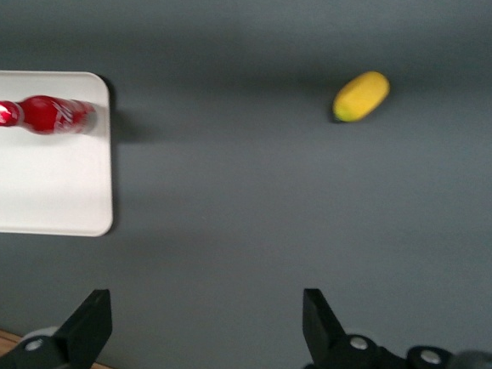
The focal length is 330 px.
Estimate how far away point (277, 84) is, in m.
0.507
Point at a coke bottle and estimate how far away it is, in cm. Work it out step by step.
Location: (43, 114)
Endpoints: (36, 133), (42, 95)
Size in pixels = √((42 − 36)² + (133 − 95)²) = 38 px
Physical size ≈ 4.8 cm
Distance from the camera = focal length × physical size ÷ size in pixels = 330 × 4.8 ÷ 38 = 41.7 cm
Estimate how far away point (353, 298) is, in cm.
56.0
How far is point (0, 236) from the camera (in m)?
0.568
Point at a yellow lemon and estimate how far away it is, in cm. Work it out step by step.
Location: (364, 92)
Endpoints: (348, 83), (371, 110)
Size in pixels = √((371 − 348)² + (110 − 83)²) = 35 px
Physical size ≈ 5.3 cm
Distance from the camera = focal length × physical size ÷ size in pixels = 330 × 5.3 ÷ 35 = 50.0 cm
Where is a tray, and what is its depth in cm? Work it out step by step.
Location: (17, 181)
Endpoints: (30, 71), (30, 232)
Size in pixels = 232 − 71 = 161 px
Physical size ≈ 26.9 cm
Distance from the camera = focal length × physical size ÷ size in pixels = 330 × 26.9 ÷ 161 = 55.1 cm
